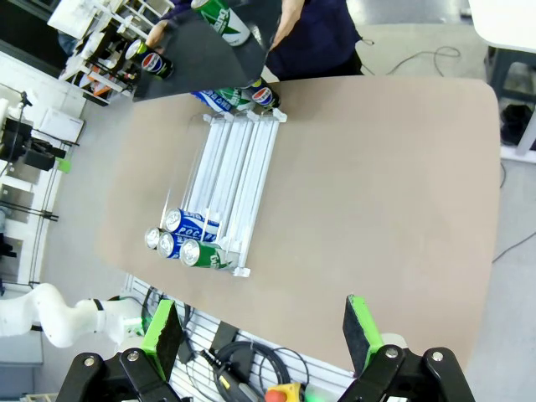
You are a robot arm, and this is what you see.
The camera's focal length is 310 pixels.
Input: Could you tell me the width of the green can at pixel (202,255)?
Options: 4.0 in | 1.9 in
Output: 1.9 in
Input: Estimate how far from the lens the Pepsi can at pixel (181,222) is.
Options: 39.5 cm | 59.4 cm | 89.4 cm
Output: 59.4 cm
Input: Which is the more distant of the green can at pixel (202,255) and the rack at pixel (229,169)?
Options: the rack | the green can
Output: the rack
